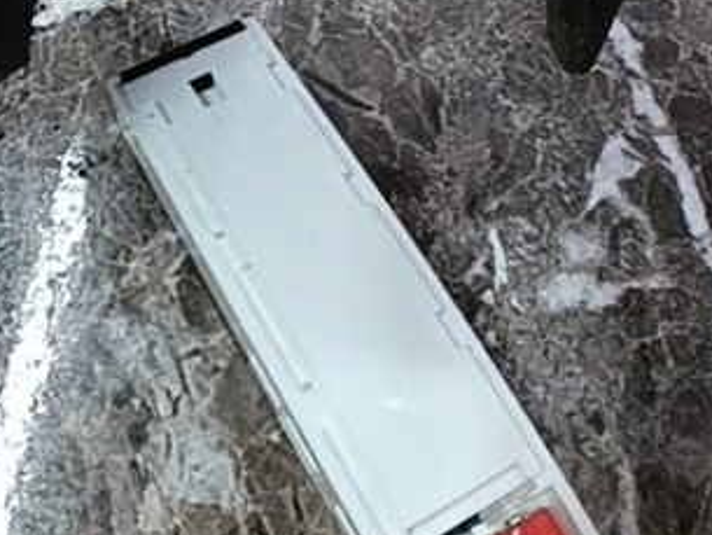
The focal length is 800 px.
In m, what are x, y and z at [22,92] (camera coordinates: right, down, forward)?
(-0.069, -0.037, 0.155)

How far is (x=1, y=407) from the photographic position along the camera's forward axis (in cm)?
12.7

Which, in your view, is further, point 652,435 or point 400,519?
point 652,435

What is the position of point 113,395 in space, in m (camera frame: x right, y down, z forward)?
(-0.041, 0.022, 0.130)

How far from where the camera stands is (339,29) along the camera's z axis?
6.59 inches

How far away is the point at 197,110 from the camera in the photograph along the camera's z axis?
0.128 metres

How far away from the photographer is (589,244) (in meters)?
0.150

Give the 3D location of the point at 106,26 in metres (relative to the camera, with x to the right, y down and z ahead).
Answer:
(-0.054, -0.053, 0.164)

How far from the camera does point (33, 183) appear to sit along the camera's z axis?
0.479ft

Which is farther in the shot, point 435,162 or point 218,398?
point 435,162

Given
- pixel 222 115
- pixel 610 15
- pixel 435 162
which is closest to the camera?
pixel 610 15

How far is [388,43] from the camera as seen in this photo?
0.167m

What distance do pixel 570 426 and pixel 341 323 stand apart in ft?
0.160

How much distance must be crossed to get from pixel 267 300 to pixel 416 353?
0.023 metres

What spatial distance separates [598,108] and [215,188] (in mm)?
88

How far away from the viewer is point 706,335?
14.4cm

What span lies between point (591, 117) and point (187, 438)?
4.09 inches

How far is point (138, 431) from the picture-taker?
128 millimetres

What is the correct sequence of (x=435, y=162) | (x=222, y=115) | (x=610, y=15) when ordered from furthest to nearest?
1. (x=435, y=162)
2. (x=222, y=115)
3. (x=610, y=15)

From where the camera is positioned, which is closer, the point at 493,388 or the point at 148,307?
the point at 493,388

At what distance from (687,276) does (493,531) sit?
72mm

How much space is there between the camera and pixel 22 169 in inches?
5.79

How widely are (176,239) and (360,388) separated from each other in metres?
0.052
